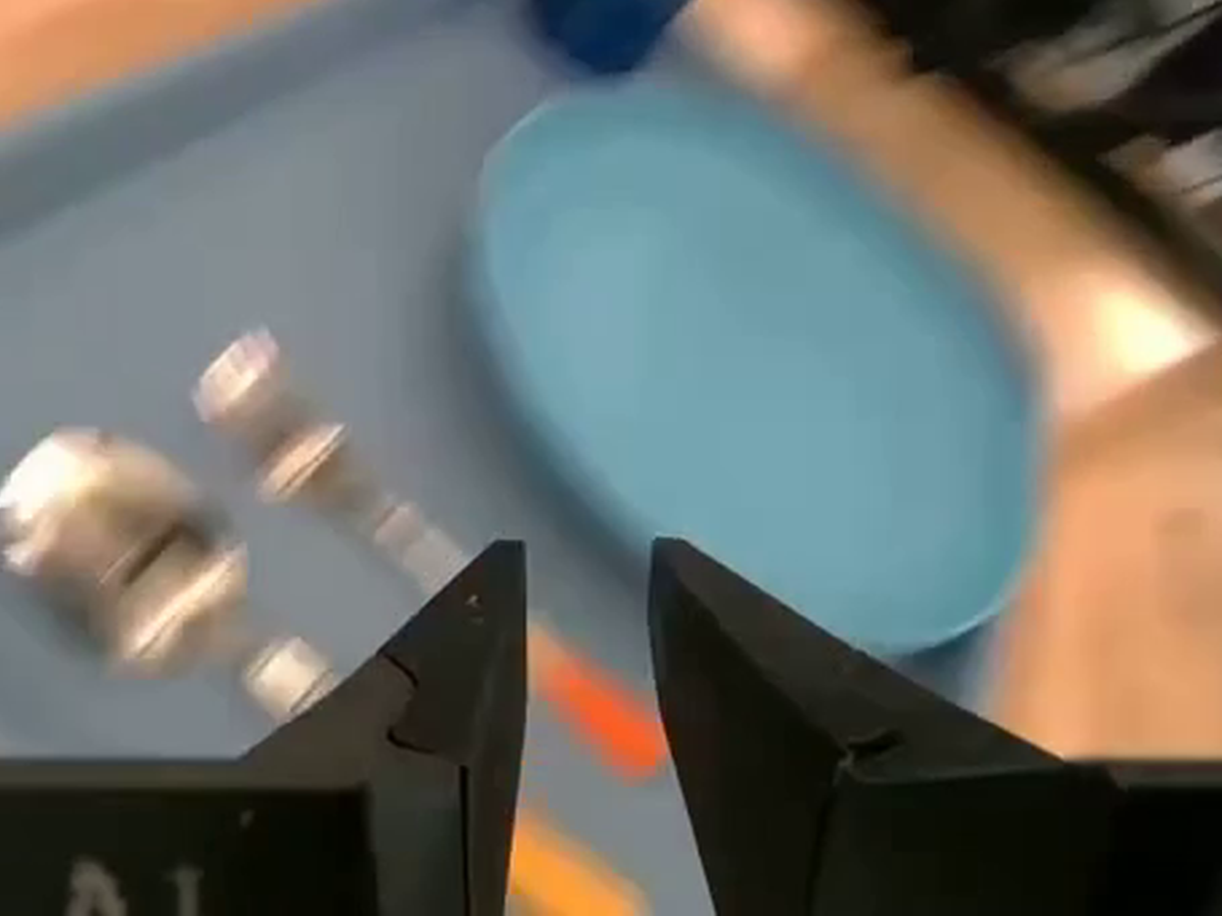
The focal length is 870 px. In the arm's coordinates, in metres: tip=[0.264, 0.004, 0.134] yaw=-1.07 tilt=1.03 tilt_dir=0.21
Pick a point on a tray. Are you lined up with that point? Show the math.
Tray: at (1, 299)
Going straight down, the gripper lands at: (308, 817)
Offset right in the image ≈ -0.109 m
Offset up in the image ≈ 0.130 m
Image right, in the arm's axes = (cos(yaw), sin(yaw)) = (cos(-1.07), sin(-1.07)) = (0.480, -0.877)
Image up, in the arm's axes = (-sin(yaw), cos(yaw)) = (0.877, 0.480)
Move = offset right × image right + offset up × image up = -0.109 × (0.480, -0.877) + 0.130 × (0.877, 0.480) = (0.062, 0.158) m
New position = tip + move = (0.264, 0.004) + (0.062, 0.158) = (0.326, 0.162) m
Distance to move = √(0.062² + 0.158²) = 0.170 m
Lined up (within 0.02 m)? 0.170 ≥ 0.02, so no
